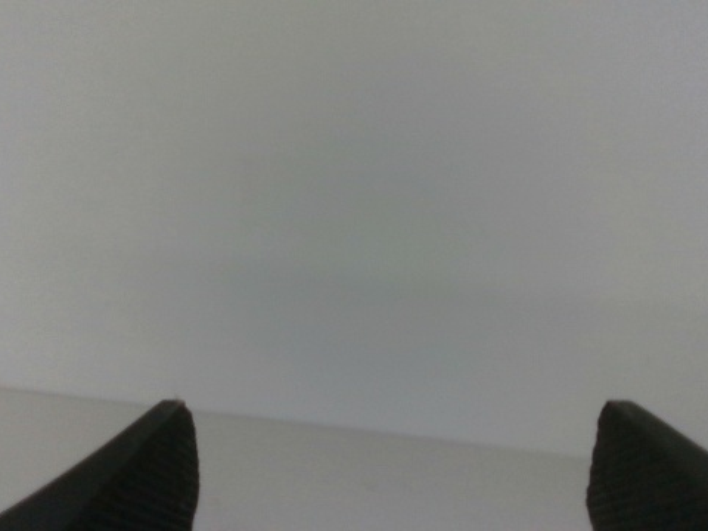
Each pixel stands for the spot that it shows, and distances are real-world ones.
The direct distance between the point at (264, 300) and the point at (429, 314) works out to 0.162 m.
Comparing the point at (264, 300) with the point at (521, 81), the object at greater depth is the point at (264, 300).
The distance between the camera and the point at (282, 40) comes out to 0.579 m.
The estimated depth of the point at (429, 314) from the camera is 0.632 m.
